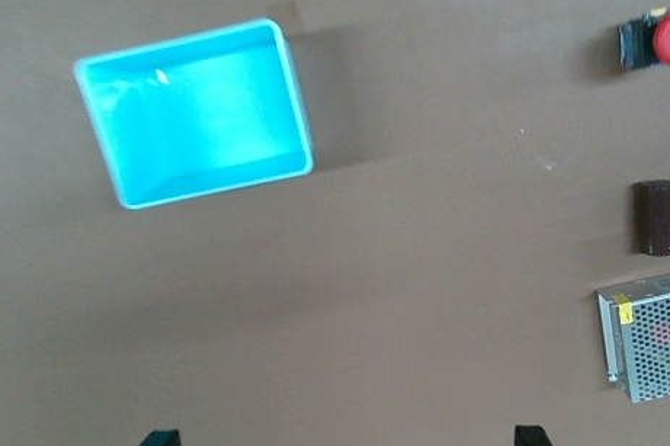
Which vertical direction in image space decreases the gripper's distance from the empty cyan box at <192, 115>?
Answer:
up
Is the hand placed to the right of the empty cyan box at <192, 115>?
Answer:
yes
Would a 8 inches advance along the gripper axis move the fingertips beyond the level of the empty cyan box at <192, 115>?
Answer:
no
